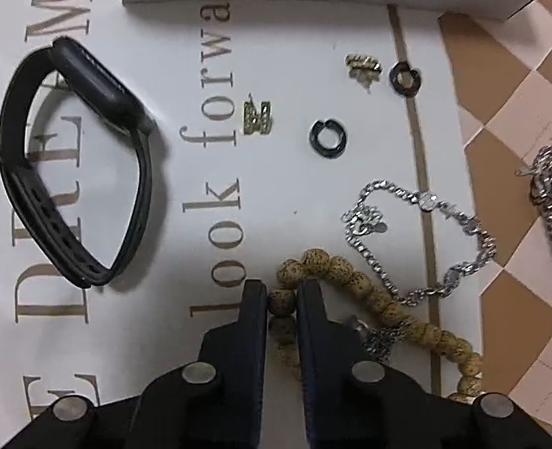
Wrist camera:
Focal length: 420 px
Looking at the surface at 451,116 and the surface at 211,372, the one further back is the surface at 451,116.
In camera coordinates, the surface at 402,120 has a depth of 15 centimeters.
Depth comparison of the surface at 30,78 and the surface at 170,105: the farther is the surface at 170,105.
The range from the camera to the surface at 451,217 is 15 centimeters.
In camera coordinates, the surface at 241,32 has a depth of 14 centimeters.
